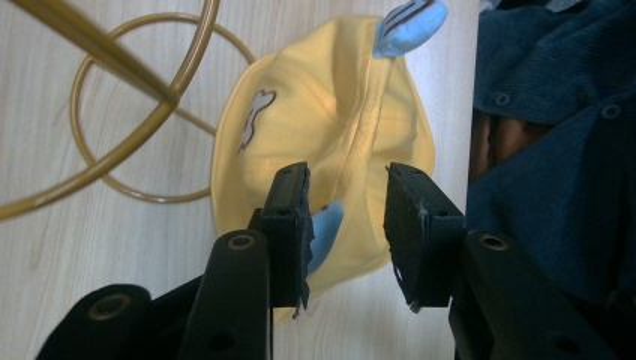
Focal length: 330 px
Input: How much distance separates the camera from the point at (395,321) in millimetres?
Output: ~277 millimeters
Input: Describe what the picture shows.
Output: A black two-fingered gripper is over a yellow fabric hat with blue ear-like flaps on a light wood-grain surface, with a coiled amber tube on the left and dark blue clothing on the right.
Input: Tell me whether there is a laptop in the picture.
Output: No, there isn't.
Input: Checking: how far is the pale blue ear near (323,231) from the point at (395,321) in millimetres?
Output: ~195 millimeters
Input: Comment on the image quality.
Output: Slightly soft and grainy
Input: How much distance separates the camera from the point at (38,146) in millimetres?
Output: ~266 millimeters
